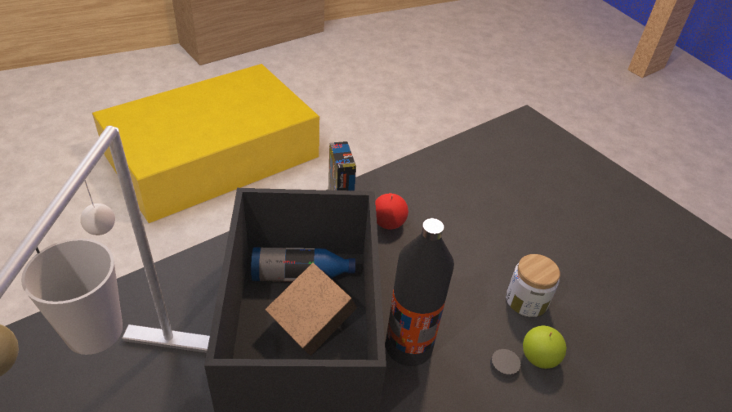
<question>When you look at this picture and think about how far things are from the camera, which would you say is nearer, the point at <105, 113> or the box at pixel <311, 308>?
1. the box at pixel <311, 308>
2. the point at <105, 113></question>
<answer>1</answer>
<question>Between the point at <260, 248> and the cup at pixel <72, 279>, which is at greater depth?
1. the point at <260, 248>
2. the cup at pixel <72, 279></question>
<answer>1</answer>
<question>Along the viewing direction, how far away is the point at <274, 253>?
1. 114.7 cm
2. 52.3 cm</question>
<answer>1</answer>
